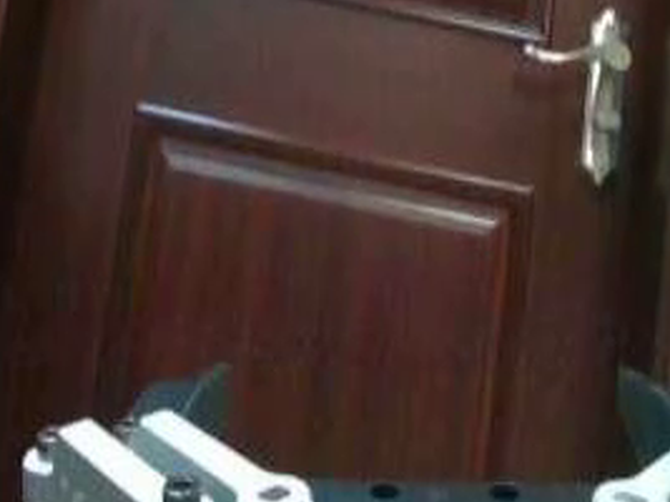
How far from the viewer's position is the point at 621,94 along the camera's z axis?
2.937 ft

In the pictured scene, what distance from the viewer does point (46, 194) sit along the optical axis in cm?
90.3

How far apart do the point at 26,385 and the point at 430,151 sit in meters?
0.473

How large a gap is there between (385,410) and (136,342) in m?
0.274

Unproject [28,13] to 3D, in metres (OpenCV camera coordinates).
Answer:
(-0.319, -0.188, 0.857)

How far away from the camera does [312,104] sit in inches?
35.66

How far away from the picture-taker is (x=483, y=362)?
907 millimetres

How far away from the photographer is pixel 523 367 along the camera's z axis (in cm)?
90.6

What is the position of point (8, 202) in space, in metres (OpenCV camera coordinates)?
(-0.340, -0.041, 0.878)

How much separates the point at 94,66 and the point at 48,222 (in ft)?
0.444

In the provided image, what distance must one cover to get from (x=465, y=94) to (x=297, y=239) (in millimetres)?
224

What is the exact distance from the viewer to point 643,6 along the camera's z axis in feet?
2.949

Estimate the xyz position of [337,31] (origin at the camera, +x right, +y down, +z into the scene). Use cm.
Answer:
(0.5, -18.6, 90.6)

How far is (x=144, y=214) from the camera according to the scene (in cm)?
90.6

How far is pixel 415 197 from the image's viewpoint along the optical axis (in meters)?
0.906

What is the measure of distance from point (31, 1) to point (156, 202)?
0.205 m

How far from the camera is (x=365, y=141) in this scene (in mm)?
906

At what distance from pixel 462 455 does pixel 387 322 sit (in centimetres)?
13.6
